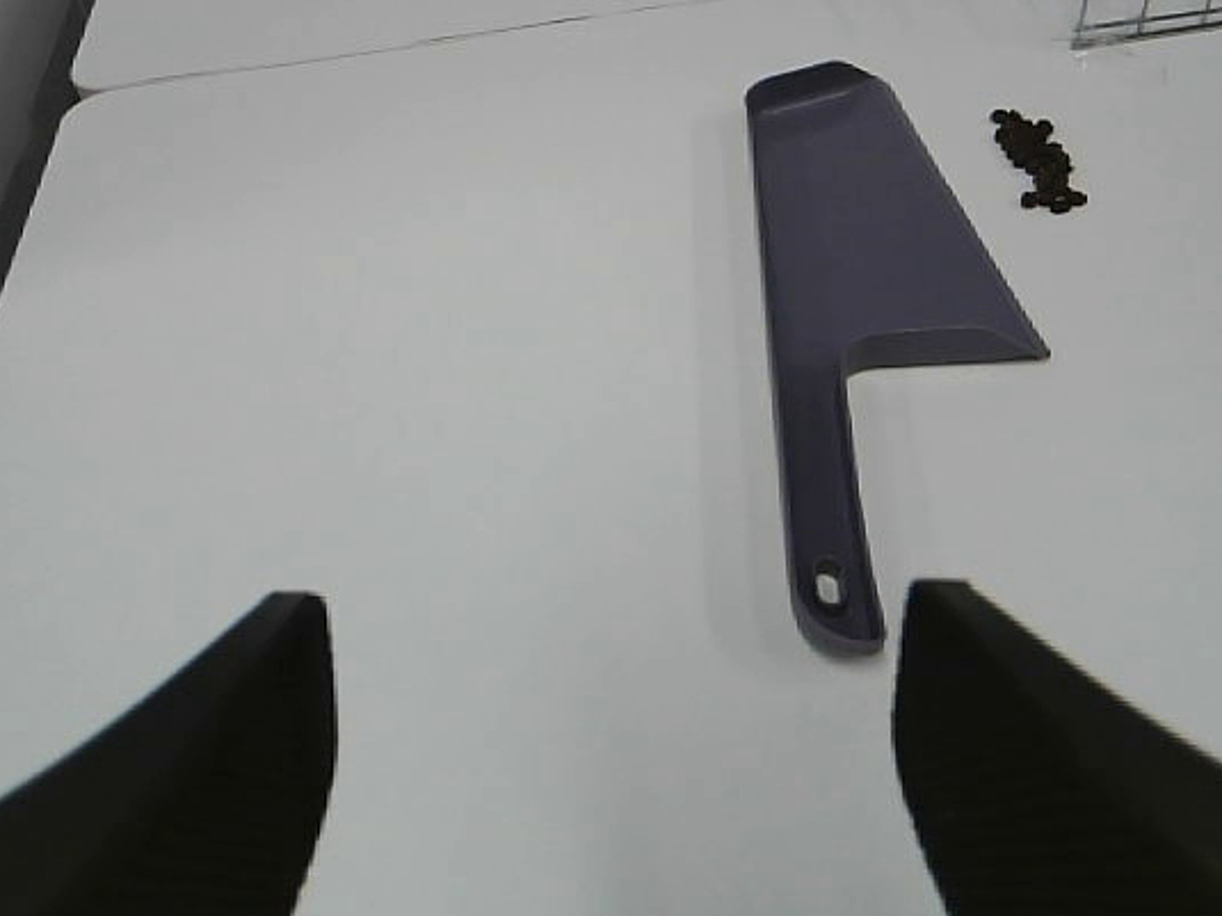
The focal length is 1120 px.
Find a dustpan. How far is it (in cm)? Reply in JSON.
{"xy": [864, 261], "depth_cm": 49.6}
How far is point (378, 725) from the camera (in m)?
0.380
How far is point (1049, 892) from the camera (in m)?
0.086
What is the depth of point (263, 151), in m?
0.591
